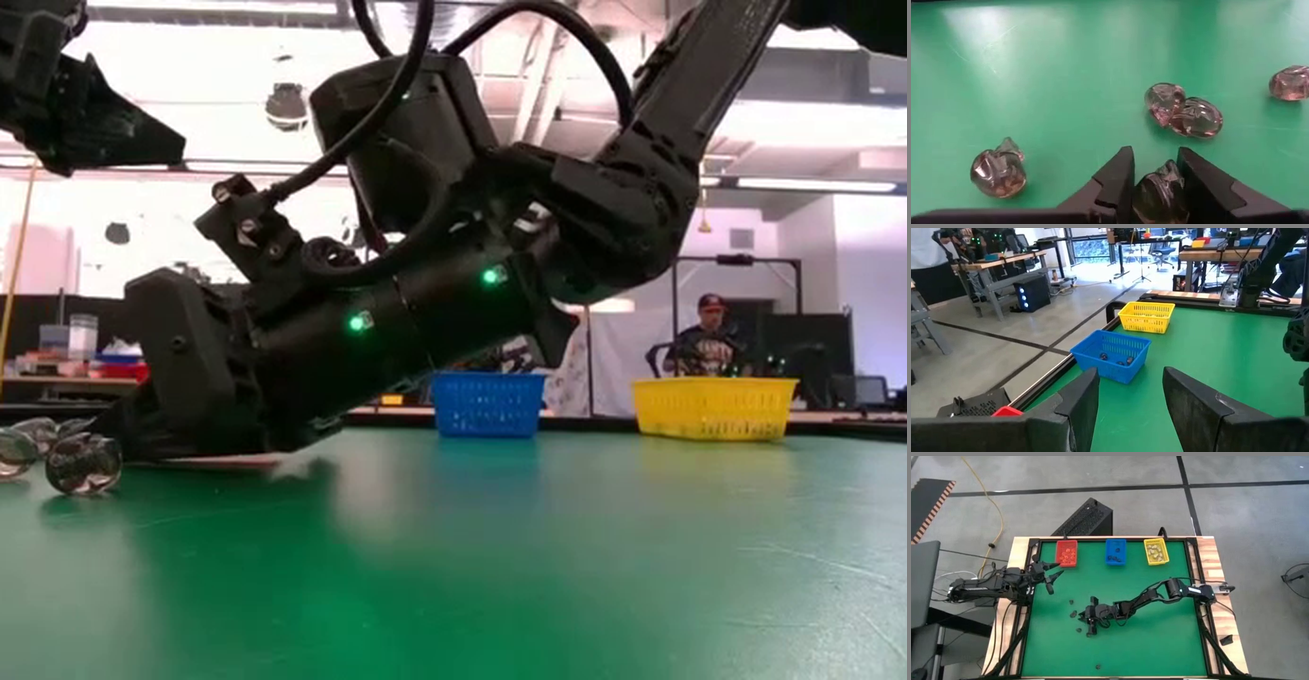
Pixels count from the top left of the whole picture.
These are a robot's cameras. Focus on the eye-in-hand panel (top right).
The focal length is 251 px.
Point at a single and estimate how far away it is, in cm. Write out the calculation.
Location: (1292, 83)
Endpoints: (1293, 66), (1293, 100)
Size in pixels = 100 − 66 = 34 px
Real size ≈ 1.8 cm
Depth = focal length × real size ÷ size in pixels = 251 × 1.8 ÷ 34 = 13.3 cm
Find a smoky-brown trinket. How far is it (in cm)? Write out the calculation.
Location: (1158, 202)
Endpoints: (1139, 218), (1184, 189)
Size in pixels = √((1184 − 1139)² + (218 − 189)²) = 54 px
Real size ≈ 1.9 cm
Depth = focal length × real size ÷ size in pixels = 251 × 1.9 ÷ 54 = 8.8 cm
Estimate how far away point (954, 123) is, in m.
0.137
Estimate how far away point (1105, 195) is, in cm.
6.4
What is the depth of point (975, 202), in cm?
10.3
